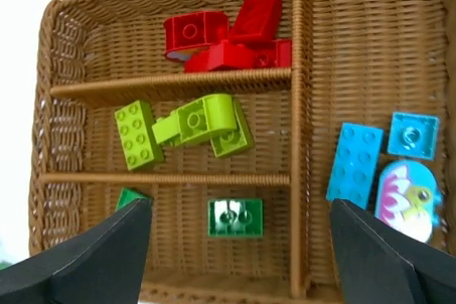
From the image, estimate how long the green brick seen at column 234, row 218 really is. Give it in m. Tell me briefly.
Answer:
It's 0.048 metres long.
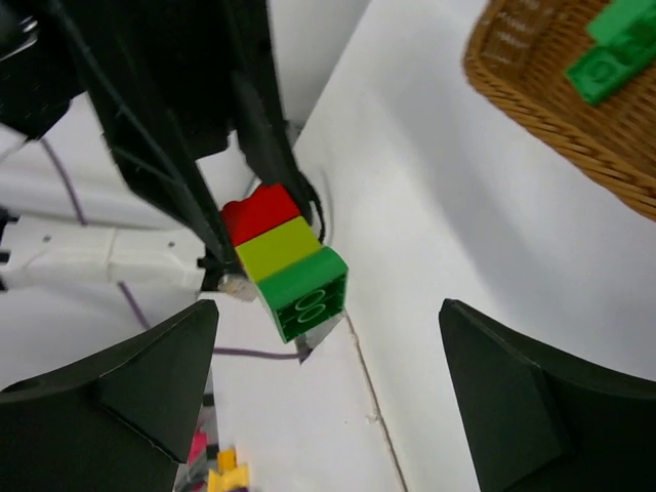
From the image, estimate how long the yellow-green brick seen at column 264, row 255 really is. Give it in m. Tell me briefly.
Answer:
It's 0.032 metres long.
